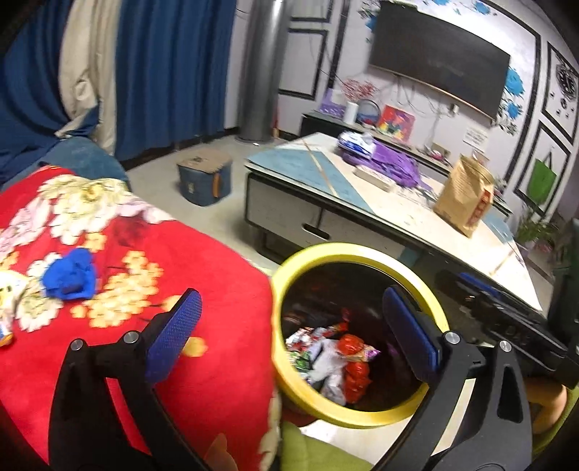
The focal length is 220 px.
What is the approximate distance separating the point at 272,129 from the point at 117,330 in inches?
96.65

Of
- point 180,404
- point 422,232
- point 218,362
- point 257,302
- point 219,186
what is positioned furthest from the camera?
point 219,186

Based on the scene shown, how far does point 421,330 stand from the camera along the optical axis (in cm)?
7.2

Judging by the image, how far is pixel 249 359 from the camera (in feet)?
0.49

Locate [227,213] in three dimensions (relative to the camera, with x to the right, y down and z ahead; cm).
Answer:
(-34.9, -10.0, 122.6)

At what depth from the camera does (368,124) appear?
5.905ft

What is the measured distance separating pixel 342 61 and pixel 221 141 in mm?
1485

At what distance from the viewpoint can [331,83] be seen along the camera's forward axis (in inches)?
71.98

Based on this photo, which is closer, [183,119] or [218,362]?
[218,362]

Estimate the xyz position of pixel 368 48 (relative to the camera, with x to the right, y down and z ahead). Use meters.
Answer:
(0.734, -1.691, 1.445)

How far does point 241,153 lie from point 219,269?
1.94 metres

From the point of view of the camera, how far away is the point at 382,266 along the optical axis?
1.133ft

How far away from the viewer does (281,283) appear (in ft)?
0.89

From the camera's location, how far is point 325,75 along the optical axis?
181.5 centimetres

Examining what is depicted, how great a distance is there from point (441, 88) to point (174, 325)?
85.57 inches

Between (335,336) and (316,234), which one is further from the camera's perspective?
(316,234)

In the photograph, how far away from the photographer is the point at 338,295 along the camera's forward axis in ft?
1.30

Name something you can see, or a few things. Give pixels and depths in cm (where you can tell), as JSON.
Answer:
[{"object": "low media cabinet", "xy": [325, 125], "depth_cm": 167.4}, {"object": "dark flat television", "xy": [437, 57]}, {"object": "red floral blanket", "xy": [137, 289], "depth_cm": 16.1}]
